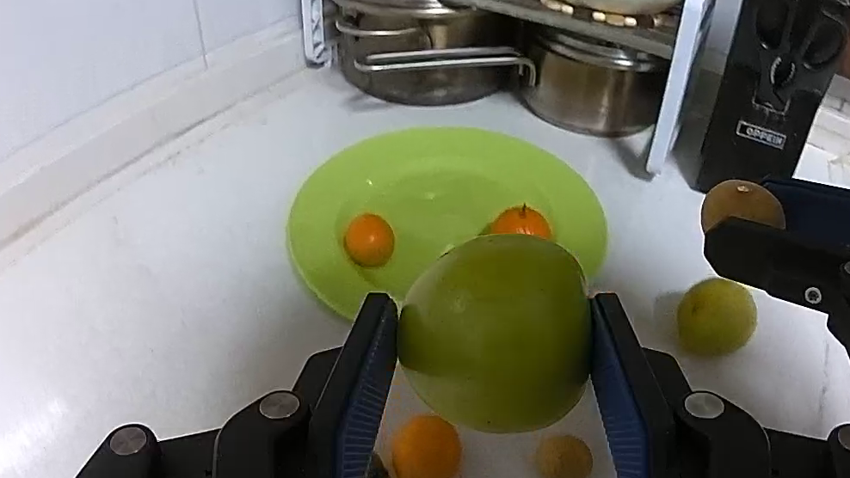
Q1. To widen the gap between the black knife block at (790, 39) and the green apple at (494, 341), which way in the picture should the black knife block at (790, 39) be slid, right or left?
A1. right

Q2. Approaching the black knife block at (790, 39) to sweep it over to the green apple: come at it from the left or right, in camera terms?
A2. right

